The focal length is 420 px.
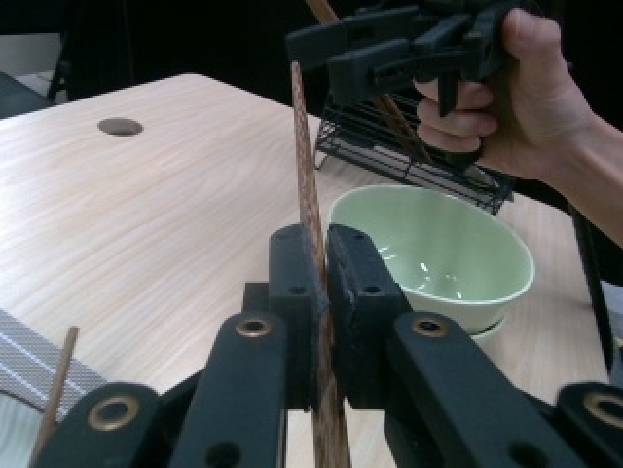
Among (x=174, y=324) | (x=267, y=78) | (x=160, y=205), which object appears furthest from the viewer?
(x=267, y=78)

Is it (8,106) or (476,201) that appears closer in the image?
(476,201)

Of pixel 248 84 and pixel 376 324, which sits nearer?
pixel 376 324

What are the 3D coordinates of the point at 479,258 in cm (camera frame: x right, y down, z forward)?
(11.4, 1.7, 29.7)

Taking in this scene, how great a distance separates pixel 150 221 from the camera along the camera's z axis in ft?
1.136

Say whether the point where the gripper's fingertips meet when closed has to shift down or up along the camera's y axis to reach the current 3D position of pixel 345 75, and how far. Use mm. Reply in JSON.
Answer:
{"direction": "up", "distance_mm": 84}

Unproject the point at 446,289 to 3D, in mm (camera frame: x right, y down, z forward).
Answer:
(95, 39, 307)

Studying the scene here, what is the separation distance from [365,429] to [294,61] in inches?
9.05

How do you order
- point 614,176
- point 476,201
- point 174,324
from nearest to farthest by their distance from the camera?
point 174,324 → point 614,176 → point 476,201

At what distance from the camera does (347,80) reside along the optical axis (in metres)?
0.205

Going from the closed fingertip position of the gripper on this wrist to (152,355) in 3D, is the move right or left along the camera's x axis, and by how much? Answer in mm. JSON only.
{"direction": "left", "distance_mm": 95}

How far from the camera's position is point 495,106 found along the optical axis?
296mm

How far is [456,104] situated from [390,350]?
22.1 centimetres

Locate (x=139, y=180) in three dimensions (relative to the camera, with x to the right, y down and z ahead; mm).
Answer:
(-164, -51, 390)

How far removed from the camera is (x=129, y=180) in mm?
386

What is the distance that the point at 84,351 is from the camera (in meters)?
0.235

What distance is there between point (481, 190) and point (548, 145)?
0.224 metres

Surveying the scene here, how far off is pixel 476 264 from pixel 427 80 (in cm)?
13.8

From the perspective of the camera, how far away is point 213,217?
14.64 inches

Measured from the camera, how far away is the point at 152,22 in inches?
54.00

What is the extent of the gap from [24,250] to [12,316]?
0.208 ft

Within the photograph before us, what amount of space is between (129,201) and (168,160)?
0.089 meters

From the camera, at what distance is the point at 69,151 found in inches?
15.77

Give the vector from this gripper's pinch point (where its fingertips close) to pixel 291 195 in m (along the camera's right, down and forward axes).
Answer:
(-0.022, -0.047, 0.323)

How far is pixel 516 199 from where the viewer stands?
57.2 centimetres

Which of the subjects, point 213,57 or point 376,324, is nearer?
point 376,324

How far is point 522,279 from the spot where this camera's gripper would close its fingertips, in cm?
18.1
